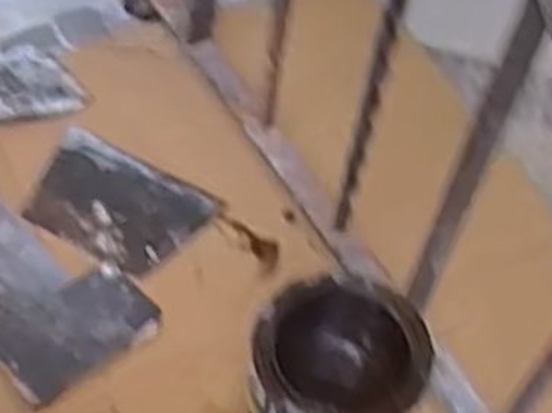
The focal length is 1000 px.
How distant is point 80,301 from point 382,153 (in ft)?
0.991

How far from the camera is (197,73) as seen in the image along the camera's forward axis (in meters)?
0.882

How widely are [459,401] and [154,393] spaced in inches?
8.34

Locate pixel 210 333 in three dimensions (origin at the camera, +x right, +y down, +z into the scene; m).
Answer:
(-0.049, 0.096, 0.757)

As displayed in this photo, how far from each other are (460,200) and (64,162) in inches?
14.37

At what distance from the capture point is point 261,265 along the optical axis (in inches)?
31.66

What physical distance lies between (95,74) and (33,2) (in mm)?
123

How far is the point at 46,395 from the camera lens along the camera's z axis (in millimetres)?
701

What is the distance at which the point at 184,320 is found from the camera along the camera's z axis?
2.487 ft

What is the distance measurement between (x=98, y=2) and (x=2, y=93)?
174mm

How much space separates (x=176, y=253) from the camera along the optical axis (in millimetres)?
792

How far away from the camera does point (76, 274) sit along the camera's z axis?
761mm

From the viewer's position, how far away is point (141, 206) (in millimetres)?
822

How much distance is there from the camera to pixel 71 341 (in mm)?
726

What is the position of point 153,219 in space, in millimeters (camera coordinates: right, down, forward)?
(-100, 11, 815)

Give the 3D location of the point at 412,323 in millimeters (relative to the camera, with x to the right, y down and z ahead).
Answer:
(82, 71, 621)

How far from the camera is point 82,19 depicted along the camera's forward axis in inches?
38.95
